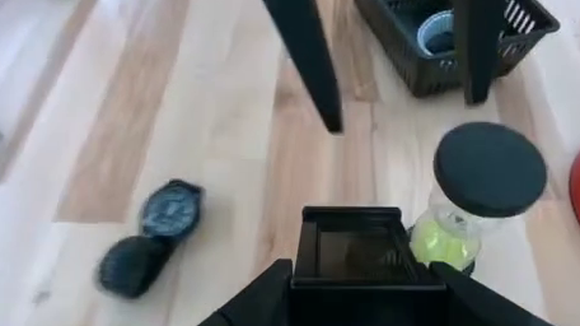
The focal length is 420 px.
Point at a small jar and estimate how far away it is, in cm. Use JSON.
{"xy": [490, 163], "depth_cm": 17.4}
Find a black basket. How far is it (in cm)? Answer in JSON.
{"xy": [396, 19], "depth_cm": 30.1}
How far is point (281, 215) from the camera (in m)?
0.272
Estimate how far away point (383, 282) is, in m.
0.095
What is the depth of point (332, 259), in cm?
11.1
